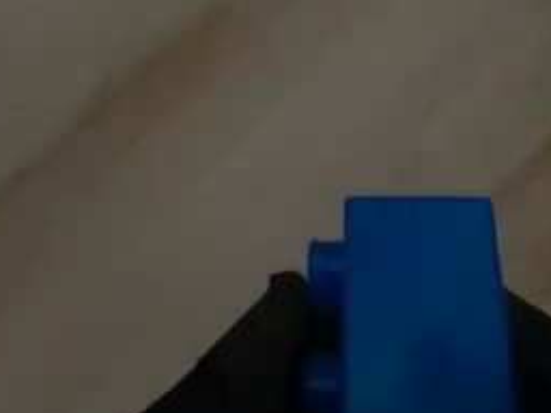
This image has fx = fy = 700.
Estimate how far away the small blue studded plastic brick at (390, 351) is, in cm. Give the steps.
Physical size ~ 2.3 cm
Edges: (317, 351), (509, 351)
Apparent size = 509 - 317 = 192 px
Distance from the camera = focal length * physical size / apparent size = 700 * 2.3 / 192 = 8.4 cm
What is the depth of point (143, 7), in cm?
26.1
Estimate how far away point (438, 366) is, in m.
0.079
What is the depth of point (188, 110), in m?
0.263
